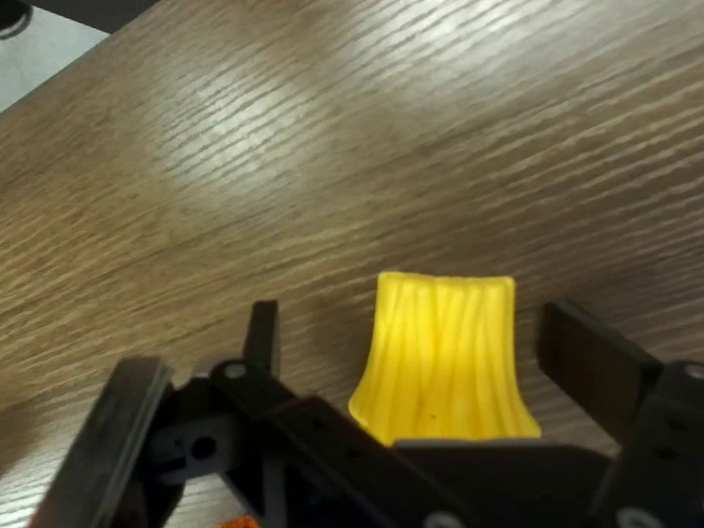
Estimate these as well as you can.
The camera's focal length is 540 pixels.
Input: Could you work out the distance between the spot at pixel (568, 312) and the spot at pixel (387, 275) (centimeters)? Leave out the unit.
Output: 5.2
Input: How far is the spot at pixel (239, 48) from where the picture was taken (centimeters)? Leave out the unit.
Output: 17.7
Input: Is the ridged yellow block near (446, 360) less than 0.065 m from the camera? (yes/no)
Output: no
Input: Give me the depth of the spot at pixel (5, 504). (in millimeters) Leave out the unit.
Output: 237
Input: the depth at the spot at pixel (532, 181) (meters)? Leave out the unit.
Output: 0.162
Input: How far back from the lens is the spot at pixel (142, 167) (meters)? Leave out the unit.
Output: 0.192
